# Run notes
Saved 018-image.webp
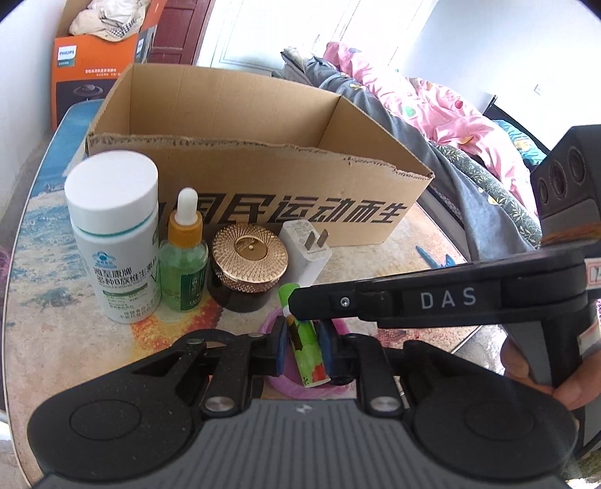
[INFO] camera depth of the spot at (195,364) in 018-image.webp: 8.3 centimeters.
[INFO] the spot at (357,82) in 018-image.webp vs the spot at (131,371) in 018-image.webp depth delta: 76.0 centimeters.
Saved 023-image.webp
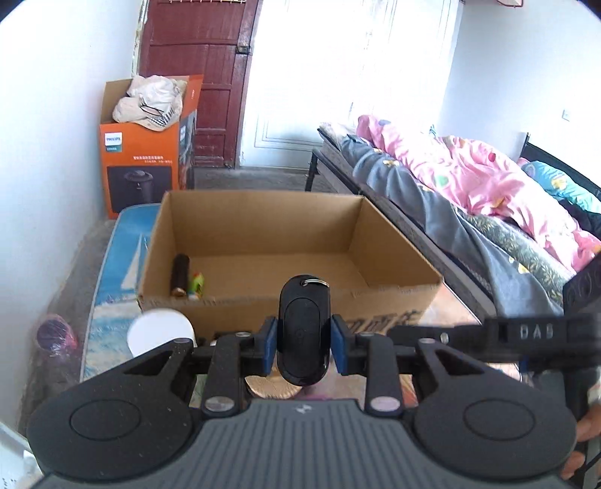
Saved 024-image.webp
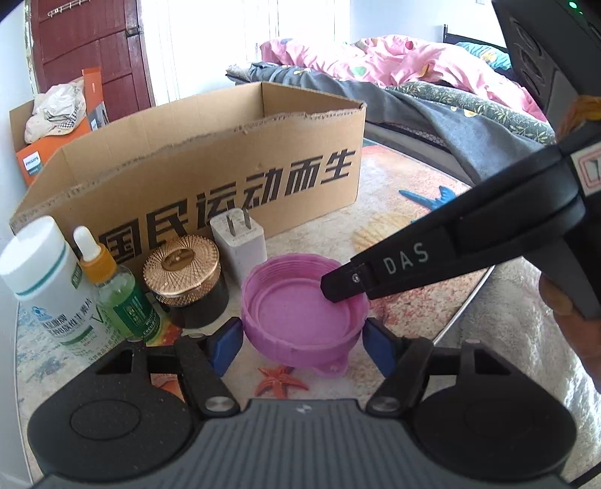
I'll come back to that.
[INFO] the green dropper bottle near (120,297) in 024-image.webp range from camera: 14.6 centimeters.
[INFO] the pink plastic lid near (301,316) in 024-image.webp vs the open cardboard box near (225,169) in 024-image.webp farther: The open cardboard box.
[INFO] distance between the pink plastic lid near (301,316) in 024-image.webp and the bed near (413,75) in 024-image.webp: 74.7 centimeters.
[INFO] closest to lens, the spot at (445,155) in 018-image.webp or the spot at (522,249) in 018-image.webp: The spot at (522,249) in 018-image.webp.
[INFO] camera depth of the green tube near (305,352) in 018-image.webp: 14.5 centimeters.
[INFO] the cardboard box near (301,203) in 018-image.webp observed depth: 22.5 centimeters.
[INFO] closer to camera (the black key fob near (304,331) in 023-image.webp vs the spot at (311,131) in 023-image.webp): The black key fob near (304,331) in 023-image.webp.
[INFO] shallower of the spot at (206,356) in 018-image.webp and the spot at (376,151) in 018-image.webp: The spot at (206,356) in 018-image.webp.
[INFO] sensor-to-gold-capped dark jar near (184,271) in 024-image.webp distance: 17.1 centimeters.
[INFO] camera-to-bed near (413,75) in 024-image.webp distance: 59.5 centimeters.
